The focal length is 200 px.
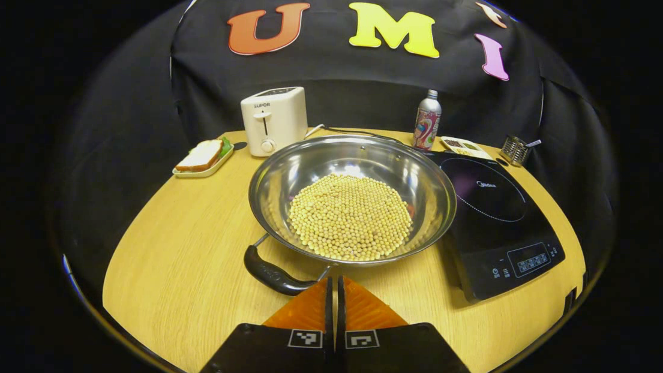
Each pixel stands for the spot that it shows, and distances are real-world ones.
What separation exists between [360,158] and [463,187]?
0.184 metres

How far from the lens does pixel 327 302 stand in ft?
0.323

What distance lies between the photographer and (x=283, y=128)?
1.219ft

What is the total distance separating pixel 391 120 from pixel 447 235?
1.923 ft

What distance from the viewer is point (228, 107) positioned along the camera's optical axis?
1.922ft

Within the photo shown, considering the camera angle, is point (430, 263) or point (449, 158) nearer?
point (430, 263)

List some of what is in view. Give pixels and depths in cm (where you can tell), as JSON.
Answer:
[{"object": "bottle", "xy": [426, 120], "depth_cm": 40.8}, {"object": "small plate", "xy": [206, 172], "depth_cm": 34.9}, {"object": "steel pot", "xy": [432, 190], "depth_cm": 23.7}, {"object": "black induction cooktop", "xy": [498, 220], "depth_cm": 19.0}, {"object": "white toaster", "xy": [274, 119], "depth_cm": 35.6}, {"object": "metal holder", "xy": [516, 150]}]

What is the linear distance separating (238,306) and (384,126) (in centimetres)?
72.6

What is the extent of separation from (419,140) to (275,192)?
1.292 feet

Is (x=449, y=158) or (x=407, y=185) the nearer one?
(x=407, y=185)

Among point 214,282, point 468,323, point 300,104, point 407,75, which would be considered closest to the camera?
point 468,323

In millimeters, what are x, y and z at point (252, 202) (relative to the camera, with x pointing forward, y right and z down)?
(185, -82, 17)

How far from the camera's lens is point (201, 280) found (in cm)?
16.8

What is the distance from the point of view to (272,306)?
0.509 ft

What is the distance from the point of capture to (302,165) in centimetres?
30.9

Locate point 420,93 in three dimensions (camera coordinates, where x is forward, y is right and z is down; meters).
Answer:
(0.584, 0.322, -0.404)

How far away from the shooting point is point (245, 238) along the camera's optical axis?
0.232 meters

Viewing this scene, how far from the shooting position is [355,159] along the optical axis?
33.1cm
